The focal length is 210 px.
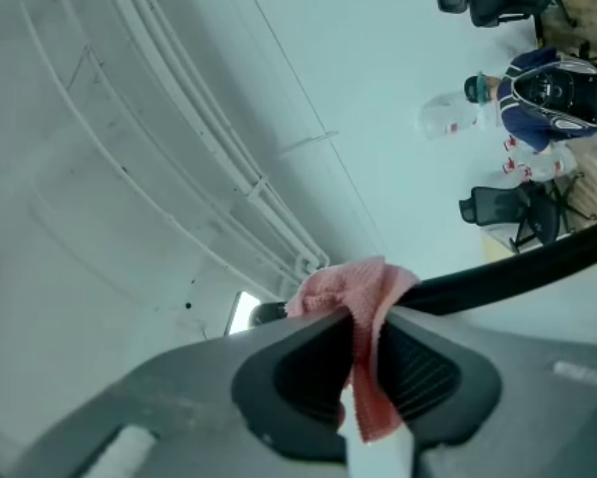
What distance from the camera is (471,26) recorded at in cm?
67.1

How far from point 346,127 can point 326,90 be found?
37.8 centimetres

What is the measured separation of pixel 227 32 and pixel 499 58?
7.450ft

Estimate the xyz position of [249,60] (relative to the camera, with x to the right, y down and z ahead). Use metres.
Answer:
(-0.503, -1.462, 1.401)

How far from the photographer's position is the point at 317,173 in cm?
214.8

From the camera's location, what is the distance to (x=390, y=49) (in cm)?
104.3

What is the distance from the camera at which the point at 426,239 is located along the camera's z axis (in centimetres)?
253.3

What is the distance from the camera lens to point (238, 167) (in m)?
1.701

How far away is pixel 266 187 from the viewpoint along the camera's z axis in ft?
6.269

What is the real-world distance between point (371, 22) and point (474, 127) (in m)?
1.228

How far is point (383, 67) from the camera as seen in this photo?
45.82 inches

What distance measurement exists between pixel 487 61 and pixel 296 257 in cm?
283.1

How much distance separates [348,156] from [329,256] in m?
1.762

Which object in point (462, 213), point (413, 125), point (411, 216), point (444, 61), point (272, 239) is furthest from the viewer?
point (272, 239)

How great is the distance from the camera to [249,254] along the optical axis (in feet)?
8.949

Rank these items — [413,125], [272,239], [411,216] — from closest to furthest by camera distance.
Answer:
[413,125]
[411,216]
[272,239]

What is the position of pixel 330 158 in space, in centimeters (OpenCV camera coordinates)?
(30.5, -80.7, 196.1)

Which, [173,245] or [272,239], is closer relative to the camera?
[173,245]

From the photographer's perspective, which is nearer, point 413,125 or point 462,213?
point 413,125

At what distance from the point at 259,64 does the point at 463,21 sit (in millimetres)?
1683

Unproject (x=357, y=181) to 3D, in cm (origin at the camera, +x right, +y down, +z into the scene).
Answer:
(61.6, -60.9, 209.5)

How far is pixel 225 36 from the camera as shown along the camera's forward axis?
4.184 ft

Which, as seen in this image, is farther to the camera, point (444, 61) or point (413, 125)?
point (413, 125)
